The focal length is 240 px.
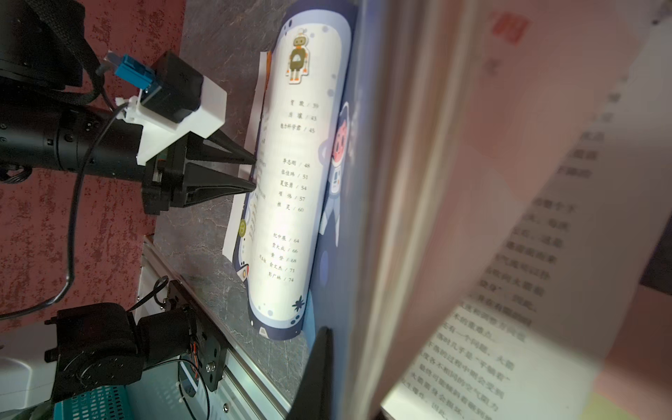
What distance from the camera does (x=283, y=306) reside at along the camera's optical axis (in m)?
0.20

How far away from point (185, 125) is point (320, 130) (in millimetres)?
102

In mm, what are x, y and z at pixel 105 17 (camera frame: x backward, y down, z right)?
(-451, -340, -436)

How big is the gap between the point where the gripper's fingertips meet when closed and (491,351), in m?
0.10

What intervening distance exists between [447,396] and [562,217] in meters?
0.12

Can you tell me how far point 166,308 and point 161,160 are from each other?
321 mm

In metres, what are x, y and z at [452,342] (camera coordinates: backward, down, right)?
(-0.145, 0.078, 0.074)

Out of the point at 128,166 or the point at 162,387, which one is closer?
the point at 128,166

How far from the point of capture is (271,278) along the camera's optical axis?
0.654ft

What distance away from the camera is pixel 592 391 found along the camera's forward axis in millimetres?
108

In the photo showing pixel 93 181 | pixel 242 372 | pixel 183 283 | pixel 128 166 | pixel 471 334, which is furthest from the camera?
pixel 93 181

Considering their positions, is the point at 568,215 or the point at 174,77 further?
the point at 174,77

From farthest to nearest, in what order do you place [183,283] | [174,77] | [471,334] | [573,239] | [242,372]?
[183,283] > [242,372] > [174,77] > [471,334] > [573,239]

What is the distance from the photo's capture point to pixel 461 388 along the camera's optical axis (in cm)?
14.1

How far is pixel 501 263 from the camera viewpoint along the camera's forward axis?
0.431ft

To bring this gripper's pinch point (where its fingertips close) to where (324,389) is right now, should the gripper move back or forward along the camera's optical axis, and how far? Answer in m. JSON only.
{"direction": "back", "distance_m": 0.031}

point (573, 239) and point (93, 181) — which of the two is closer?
point (573, 239)

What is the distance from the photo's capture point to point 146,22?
497mm

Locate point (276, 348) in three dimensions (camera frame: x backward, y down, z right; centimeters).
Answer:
(-26.0, 14.5, -6.1)

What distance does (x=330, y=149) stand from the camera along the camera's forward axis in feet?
0.64

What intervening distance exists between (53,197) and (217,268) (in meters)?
0.39

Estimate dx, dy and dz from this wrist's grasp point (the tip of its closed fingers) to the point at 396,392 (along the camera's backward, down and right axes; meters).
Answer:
(-0.072, 0.072, 0.045)

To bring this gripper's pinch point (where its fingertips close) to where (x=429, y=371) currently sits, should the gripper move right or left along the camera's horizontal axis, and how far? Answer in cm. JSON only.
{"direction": "right", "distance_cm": 6.3}

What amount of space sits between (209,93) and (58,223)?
1.775 feet

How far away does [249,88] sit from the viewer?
32.2 centimetres

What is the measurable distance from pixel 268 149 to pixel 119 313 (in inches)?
11.73

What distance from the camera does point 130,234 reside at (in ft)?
1.82
